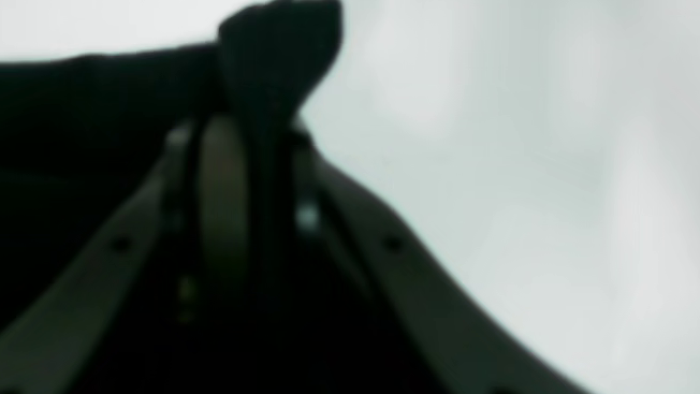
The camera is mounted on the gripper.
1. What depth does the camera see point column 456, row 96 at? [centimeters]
16.0 centimeters
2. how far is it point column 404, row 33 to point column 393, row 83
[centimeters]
1.3 centimeters
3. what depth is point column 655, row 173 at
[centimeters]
16.6 centimeters
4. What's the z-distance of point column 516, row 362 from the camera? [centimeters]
6.4 centimeters
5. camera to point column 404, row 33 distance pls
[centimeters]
15.7 centimeters
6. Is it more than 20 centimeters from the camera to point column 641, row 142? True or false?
false
